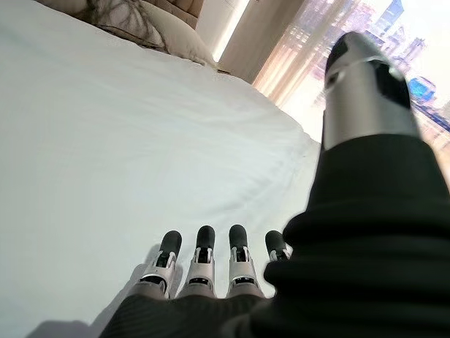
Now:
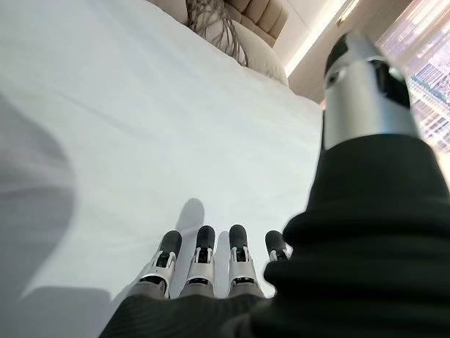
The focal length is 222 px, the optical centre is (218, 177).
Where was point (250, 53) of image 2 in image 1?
[167, 34]
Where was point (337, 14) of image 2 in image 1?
out of view
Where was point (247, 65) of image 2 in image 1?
[165, 47]
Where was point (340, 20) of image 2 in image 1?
out of view
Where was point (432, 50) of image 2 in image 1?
[344, 18]
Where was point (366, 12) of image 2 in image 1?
out of view
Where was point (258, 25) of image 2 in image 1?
[175, 4]
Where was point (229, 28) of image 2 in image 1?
[137, 10]
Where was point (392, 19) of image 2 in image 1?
out of view
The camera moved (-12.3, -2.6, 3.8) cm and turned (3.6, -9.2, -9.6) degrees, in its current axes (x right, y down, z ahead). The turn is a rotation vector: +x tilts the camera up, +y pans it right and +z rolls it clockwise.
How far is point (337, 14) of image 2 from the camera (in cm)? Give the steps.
Same point in image 1: out of view, so can't triangulate
Estimated depth ~ 211.0 cm
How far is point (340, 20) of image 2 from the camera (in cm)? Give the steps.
Same point in image 1: out of view, so can't triangulate
Estimated depth ~ 211.6 cm
